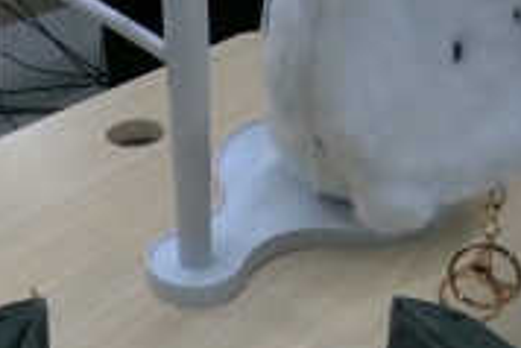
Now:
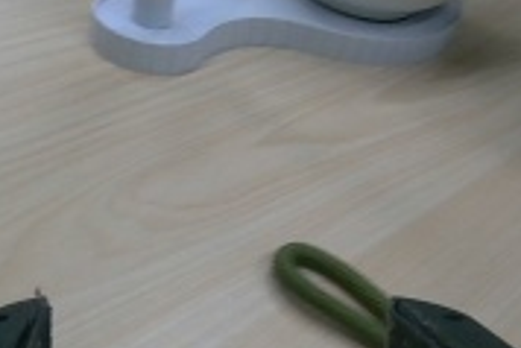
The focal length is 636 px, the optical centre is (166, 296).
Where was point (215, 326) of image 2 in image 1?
out of view
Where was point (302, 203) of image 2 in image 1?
out of view
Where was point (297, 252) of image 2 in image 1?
out of view
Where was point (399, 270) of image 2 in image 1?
out of view
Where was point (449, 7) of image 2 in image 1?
hidden
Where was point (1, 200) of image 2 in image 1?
out of view
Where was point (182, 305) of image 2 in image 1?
out of view
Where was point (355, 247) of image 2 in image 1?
out of view
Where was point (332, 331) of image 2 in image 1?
out of view
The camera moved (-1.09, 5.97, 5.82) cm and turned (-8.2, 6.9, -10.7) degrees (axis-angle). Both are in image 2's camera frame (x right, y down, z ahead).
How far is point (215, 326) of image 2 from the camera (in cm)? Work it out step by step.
Same point in image 1: out of view, so can't triangulate
Depth by eye: about 20.6 cm
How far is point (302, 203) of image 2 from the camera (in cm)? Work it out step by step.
Same point in image 1: out of view, so can't triangulate
Depth by eye: about 25.6 cm
